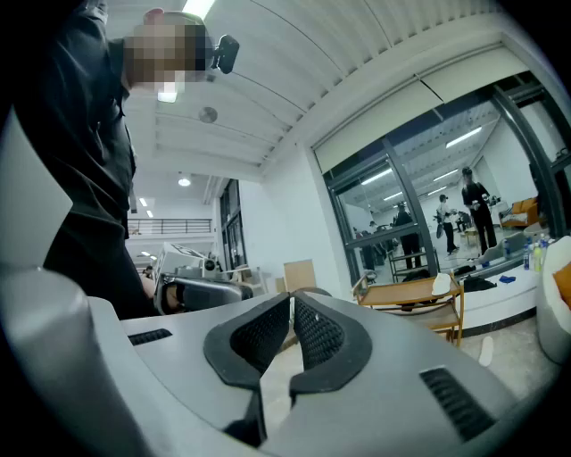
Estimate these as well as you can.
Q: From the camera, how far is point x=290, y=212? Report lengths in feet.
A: 6.5
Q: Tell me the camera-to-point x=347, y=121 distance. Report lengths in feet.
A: 4.6
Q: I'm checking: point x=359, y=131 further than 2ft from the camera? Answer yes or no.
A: Yes.
